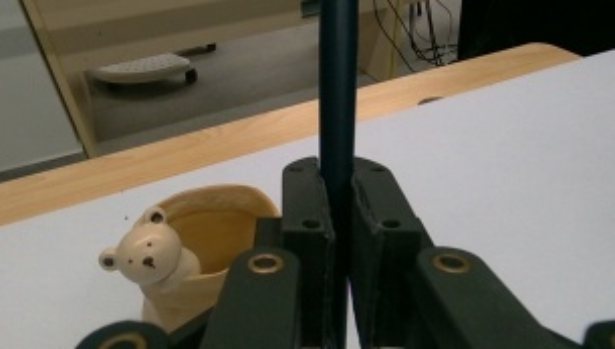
depth reading for the spot at (9, 156): 1288 mm.
sensor-to-spot at (539, 222) distance: 326 mm.
farther item, the spot at (613, 269) vs the spot at (65, 188): The spot at (65, 188).
the spot at (448, 305) depth from viewpoint: 62 mm.
the spot at (325, 212) vs the spot at (156, 115) nearer: The spot at (325, 212).
straight-line distance the spot at (156, 115) to the spot at (613, 269): 1603 mm.
